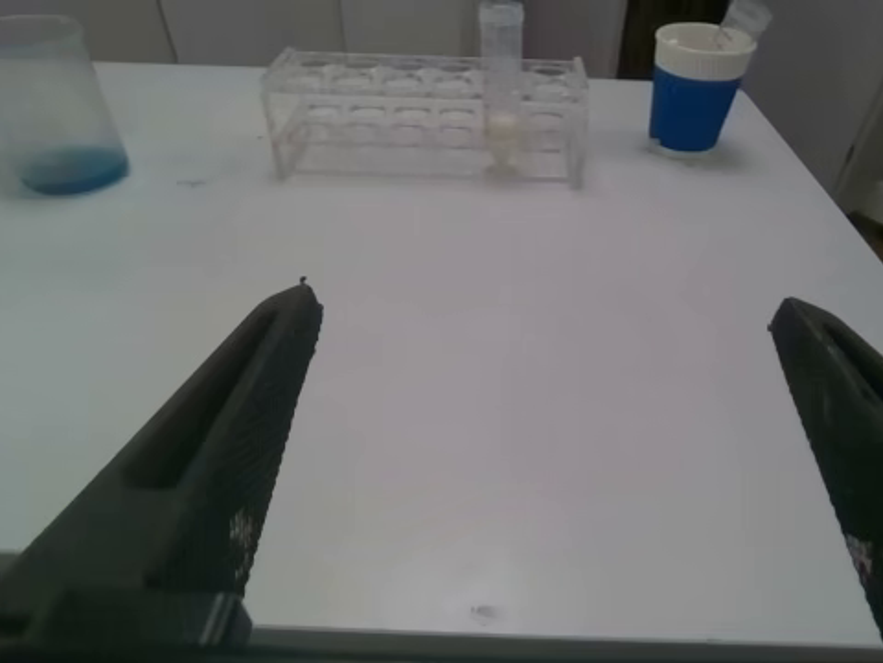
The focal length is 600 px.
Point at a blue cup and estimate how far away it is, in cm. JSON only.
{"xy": [703, 48], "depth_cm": 47.9}
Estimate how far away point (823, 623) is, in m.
0.219
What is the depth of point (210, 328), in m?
0.333
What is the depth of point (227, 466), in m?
0.081
